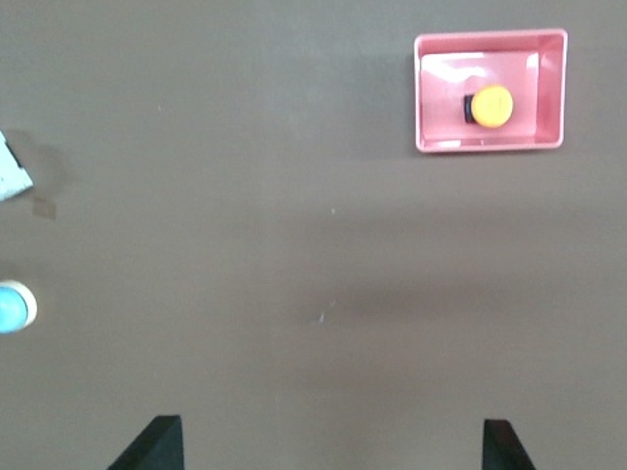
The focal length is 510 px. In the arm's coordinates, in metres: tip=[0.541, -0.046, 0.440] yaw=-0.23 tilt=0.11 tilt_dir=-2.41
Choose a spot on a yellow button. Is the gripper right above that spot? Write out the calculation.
Yellow button: pixel (493, 104)
Where the gripper would land: (382, 218)
Offset right in the picture ≈ 0.108 m
Offset up in the picture ≈ 0.122 m
Picture right, in the arm's axes = (cos(yaw), sin(yaw)) = (cos(-0.23), sin(-0.23)) = (0.974, -0.228)
Picture up, in the arm's axes = (-sin(yaw), cos(yaw)) = (0.228, 0.974)
Move = offset right * picture right + offset up * picture up = 0.108 * (0.974, -0.228) + 0.122 * (0.228, 0.974) = (0.133, 0.094) m
New position = tip + move = (0.541, -0.046) + (0.133, 0.094) = (0.674, 0.048) m
Length of the move = sqrt(0.133^2 + 0.094^2) = 0.163 m
Lined up (within 0.02 m)? 0.163 >= 0.02, so no
